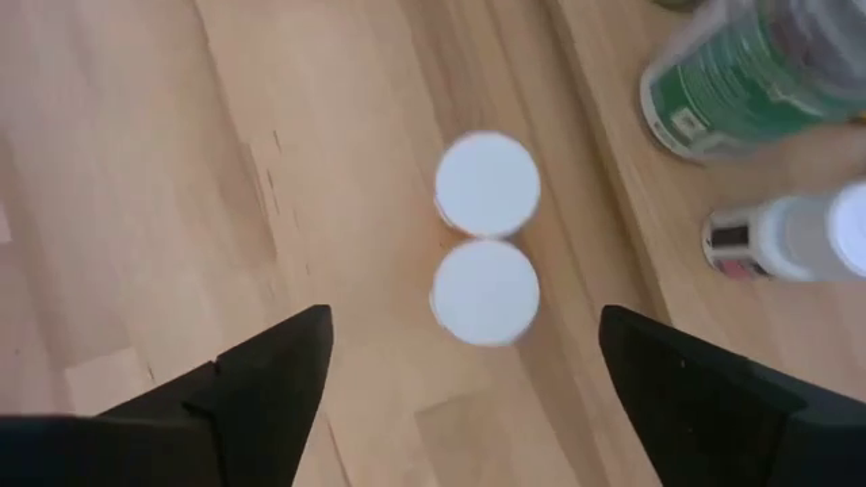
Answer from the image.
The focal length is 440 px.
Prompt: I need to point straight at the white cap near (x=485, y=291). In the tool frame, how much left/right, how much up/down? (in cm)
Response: Right by 1.3 cm, down by 2.6 cm.

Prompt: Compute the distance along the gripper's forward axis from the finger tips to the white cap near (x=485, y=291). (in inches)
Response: About 2.7 in.

